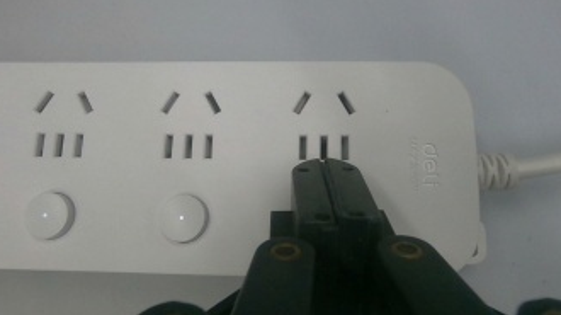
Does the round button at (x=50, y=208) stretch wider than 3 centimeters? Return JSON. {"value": false}
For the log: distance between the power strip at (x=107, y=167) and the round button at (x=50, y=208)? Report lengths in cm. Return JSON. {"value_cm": 2.1}
